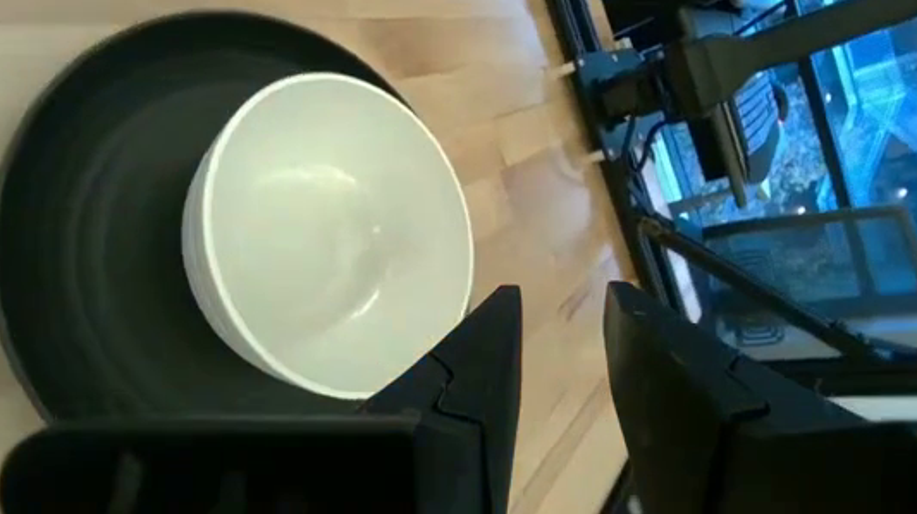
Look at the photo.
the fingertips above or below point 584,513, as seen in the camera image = above
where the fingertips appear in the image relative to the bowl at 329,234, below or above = below
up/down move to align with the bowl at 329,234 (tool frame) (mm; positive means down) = 62
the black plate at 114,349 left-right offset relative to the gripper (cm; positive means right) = -17
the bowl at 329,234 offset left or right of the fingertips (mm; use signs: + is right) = -106
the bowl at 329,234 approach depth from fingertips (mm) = 190
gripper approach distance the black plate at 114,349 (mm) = 101
